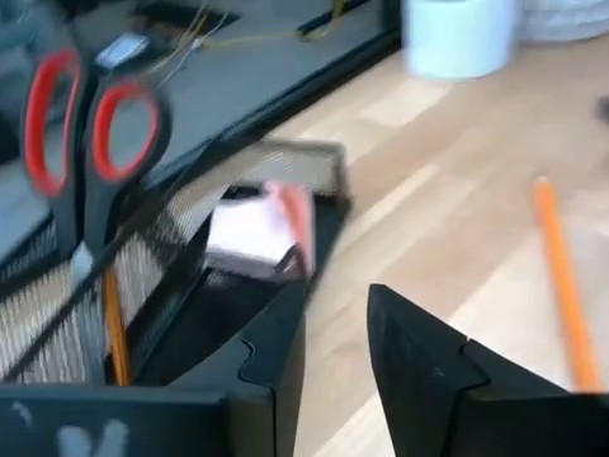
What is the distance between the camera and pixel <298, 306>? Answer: 3.5 inches or so.
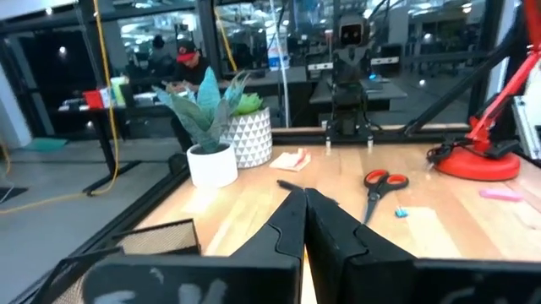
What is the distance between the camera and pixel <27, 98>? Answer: 151.5 inches or so.
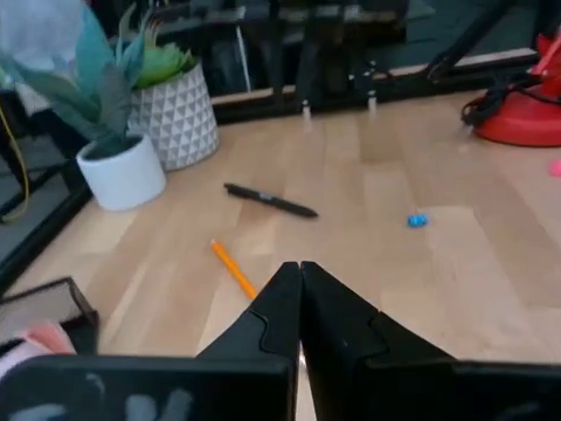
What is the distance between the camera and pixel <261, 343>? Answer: 2.4 inches or so.
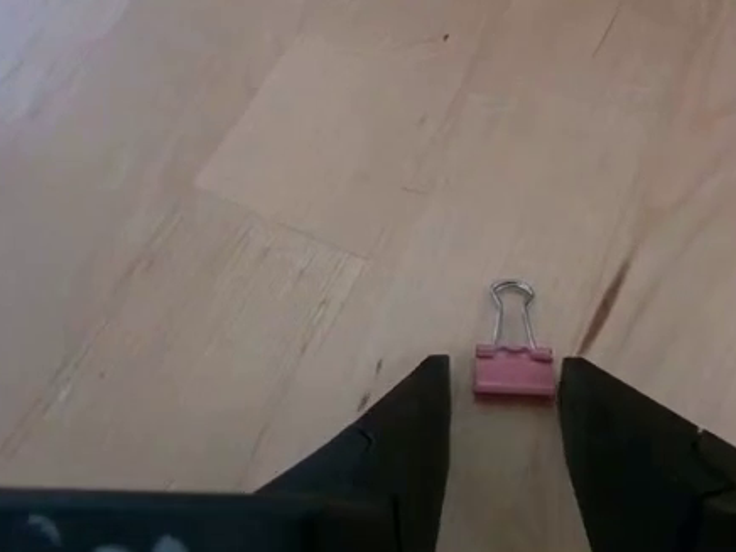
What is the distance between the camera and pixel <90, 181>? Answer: 5.3 inches or so.
